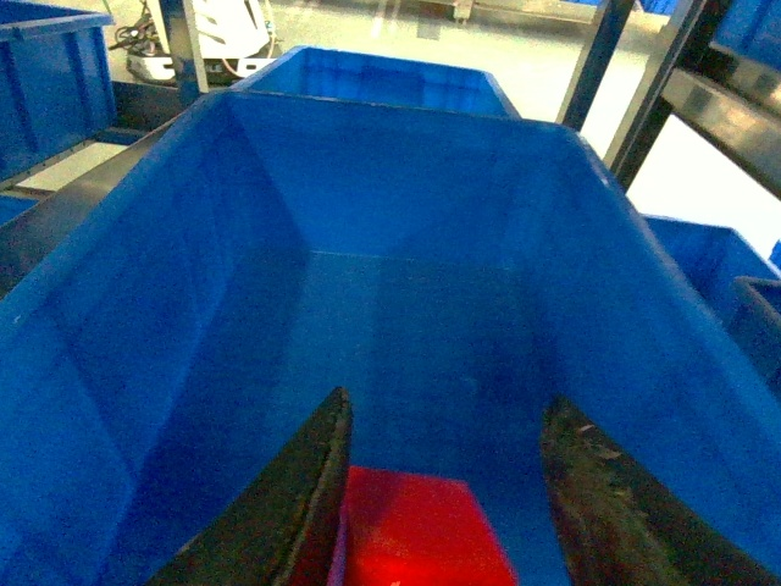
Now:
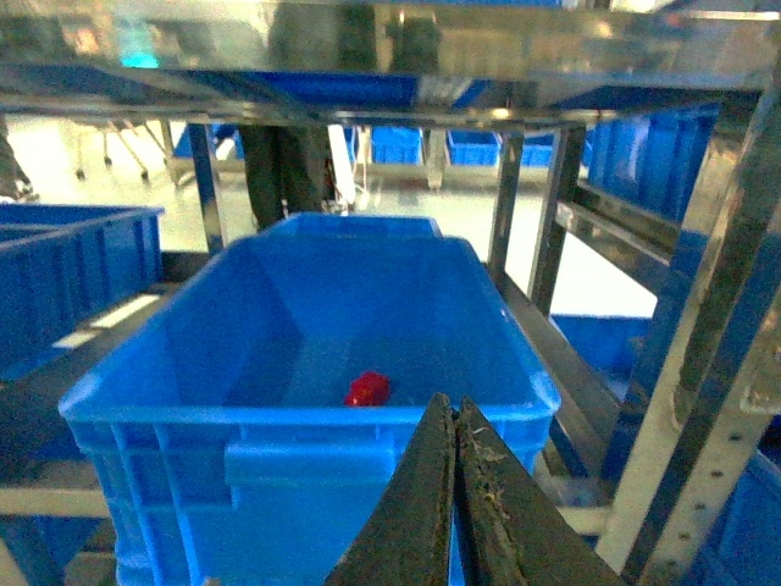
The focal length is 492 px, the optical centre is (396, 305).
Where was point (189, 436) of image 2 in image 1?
out of view
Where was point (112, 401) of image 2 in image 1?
out of view
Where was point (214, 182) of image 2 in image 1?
out of view
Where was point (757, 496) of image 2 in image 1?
out of view
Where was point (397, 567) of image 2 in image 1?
on the gripper
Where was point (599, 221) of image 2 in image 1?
[750, 110]
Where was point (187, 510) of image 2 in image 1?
out of view
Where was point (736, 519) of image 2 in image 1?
out of view
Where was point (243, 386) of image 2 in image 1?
[221, 334]
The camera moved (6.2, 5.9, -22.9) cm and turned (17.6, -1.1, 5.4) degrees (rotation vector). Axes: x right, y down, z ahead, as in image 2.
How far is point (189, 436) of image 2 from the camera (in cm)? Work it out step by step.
Match in image 1: out of view, so can't triangulate
Depth by eye ≈ 30.5 cm
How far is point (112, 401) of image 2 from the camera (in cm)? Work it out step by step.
Match in image 1: out of view, so can't triangulate
Depth by eye ≈ 34.3 cm
